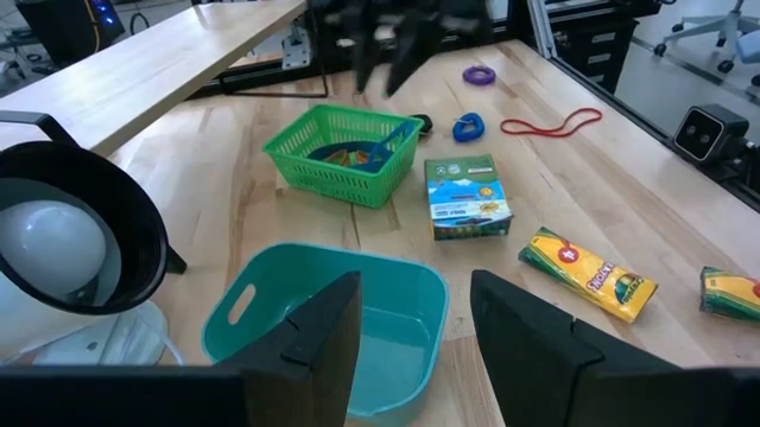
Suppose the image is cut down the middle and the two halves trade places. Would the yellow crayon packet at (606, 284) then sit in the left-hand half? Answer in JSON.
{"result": "yes"}
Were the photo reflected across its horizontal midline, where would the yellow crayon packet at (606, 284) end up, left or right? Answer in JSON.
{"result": "right"}
